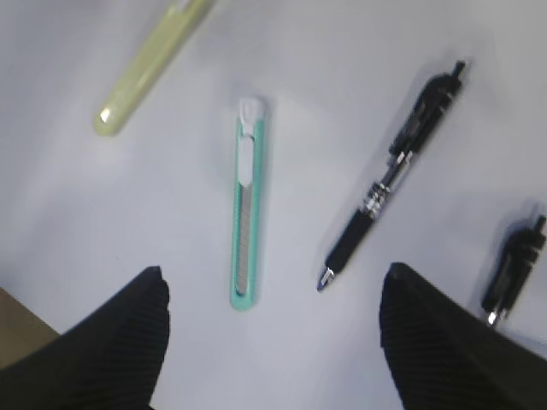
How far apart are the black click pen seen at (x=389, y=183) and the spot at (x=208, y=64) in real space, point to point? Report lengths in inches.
5.1
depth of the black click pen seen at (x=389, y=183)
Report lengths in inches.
9.3
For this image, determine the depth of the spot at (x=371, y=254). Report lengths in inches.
9.8
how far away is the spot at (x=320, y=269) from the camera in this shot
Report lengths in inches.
10.1
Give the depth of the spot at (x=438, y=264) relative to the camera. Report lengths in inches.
9.5
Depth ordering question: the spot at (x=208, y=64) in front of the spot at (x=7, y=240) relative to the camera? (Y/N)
Y
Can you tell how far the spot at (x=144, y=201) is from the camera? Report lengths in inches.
11.0
